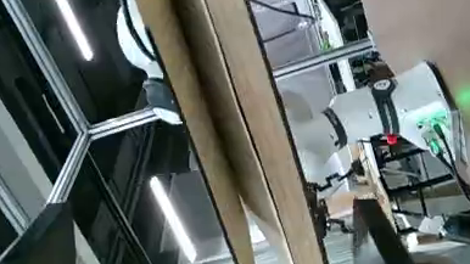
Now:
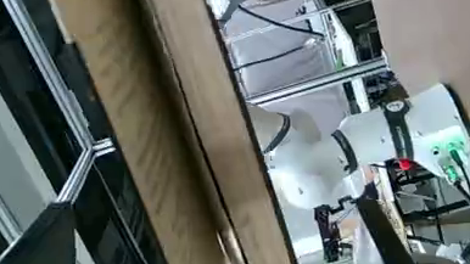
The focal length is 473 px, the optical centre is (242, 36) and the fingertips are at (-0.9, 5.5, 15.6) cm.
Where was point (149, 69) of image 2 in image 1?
[192, 68]
